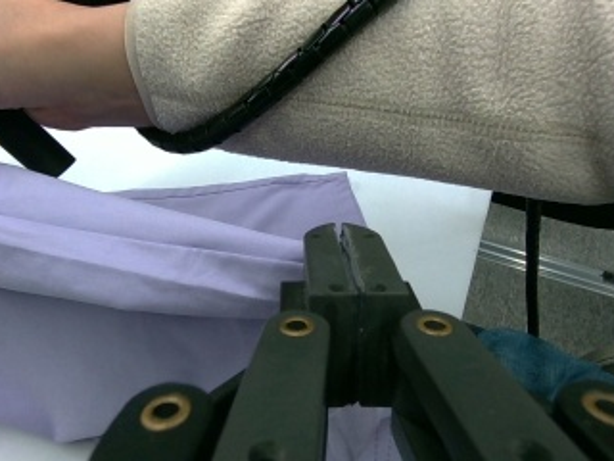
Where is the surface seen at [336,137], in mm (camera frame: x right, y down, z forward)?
(12, -39, 173)

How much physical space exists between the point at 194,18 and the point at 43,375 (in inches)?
7.98

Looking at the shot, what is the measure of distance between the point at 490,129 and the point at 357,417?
17.4 centimetres

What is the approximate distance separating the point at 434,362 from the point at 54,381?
9.31 inches

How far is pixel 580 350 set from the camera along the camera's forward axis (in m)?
1.057

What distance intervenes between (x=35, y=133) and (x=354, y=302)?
229 millimetres

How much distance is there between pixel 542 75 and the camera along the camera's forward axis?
0.141 m

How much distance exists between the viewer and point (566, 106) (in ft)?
0.471

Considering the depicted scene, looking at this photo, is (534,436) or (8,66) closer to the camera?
(534,436)

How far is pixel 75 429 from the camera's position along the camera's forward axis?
0.226 m

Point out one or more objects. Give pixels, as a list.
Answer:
- cloth (91, 287)

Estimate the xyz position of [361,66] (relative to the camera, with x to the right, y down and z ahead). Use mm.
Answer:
(20, -61, 154)

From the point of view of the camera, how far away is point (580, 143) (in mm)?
150

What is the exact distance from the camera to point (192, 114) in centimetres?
17.3

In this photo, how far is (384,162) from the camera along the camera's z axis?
17.8 cm

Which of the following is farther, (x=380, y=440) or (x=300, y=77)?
(x=380, y=440)

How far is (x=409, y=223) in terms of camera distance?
37.2 cm

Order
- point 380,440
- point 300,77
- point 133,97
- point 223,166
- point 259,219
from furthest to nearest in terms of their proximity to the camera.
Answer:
1. point 223,166
2. point 259,219
3. point 380,440
4. point 133,97
5. point 300,77
